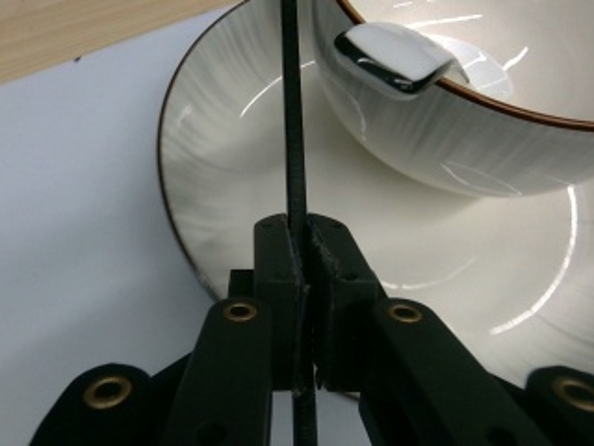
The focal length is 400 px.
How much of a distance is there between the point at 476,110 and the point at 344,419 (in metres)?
0.094

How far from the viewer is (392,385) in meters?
0.063

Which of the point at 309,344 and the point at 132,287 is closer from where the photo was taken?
the point at 309,344

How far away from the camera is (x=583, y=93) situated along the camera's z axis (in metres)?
0.143

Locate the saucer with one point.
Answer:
(231, 177)

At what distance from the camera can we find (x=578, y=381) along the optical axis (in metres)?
0.060

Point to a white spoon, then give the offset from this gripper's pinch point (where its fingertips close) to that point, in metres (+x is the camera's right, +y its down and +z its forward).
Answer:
(398, 62), offset (0.017, -0.034, -0.045)

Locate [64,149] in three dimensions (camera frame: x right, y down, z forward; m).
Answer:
(-0.096, -0.030, 0.157)

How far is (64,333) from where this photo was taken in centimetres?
12.7

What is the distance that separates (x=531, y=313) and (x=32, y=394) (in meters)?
0.164

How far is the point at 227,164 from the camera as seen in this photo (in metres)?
0.151

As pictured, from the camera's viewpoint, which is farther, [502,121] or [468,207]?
[468,207]

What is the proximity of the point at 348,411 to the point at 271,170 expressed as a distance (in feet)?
0.288

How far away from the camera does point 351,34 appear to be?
0.070m

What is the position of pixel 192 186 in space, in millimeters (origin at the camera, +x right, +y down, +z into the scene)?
(-35, -12, 133)

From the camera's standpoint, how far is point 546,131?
3.61 inches

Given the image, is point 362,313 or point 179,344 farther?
point 179,344

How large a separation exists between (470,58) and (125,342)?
0.166 m

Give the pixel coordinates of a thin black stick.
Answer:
[294, 140]

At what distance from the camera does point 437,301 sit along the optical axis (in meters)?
0.141
